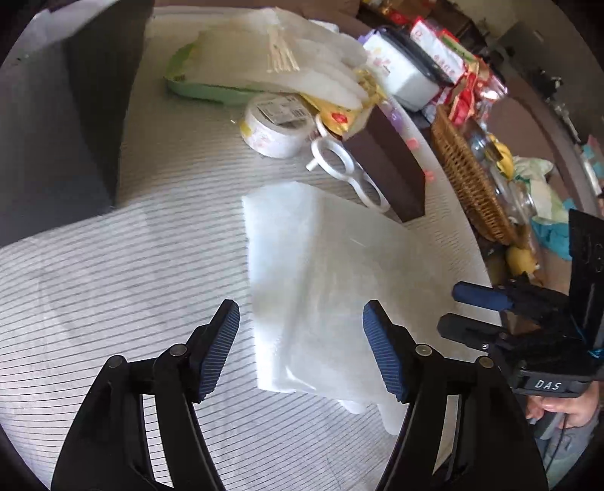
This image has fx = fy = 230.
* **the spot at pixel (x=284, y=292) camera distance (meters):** 0.145
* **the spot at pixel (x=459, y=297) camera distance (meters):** 0.175
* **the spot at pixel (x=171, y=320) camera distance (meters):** 0.117
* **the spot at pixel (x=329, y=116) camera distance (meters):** 0.201
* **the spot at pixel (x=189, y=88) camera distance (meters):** 0.161
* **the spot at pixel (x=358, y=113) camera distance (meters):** 0.209
